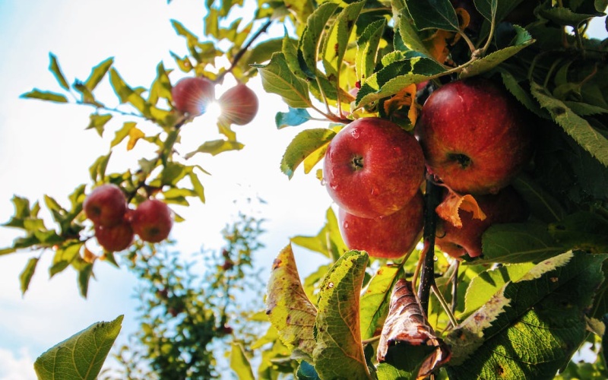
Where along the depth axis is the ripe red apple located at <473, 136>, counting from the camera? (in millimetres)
382
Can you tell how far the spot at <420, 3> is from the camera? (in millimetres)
387
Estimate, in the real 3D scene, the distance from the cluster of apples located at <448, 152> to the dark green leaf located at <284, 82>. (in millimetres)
125
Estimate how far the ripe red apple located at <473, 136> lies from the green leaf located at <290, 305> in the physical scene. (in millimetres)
156
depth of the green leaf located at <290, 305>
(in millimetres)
353
